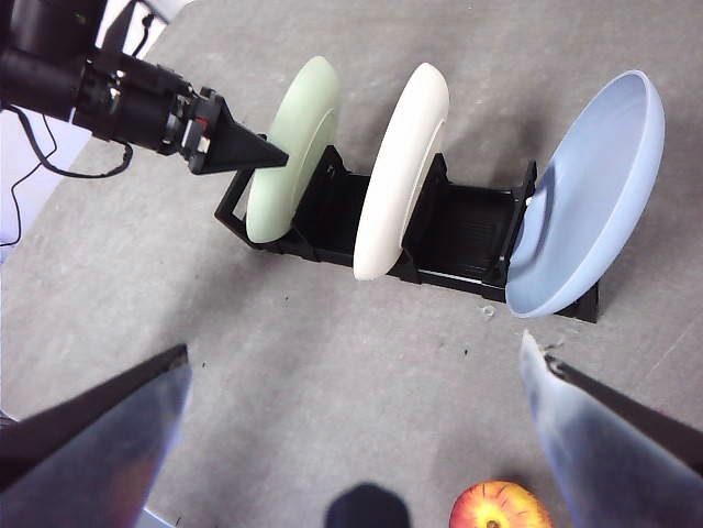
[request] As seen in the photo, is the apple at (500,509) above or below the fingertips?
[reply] Below
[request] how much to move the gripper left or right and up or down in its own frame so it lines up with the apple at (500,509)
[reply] Right by 9.7 centimeters, then down by 21.0 centimeters
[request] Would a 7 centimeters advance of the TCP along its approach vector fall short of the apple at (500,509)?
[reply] Yes
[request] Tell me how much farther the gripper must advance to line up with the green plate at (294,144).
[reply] 33.5 centimeters
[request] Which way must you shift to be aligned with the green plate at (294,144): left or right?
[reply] Left
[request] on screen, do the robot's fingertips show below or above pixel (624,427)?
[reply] Above
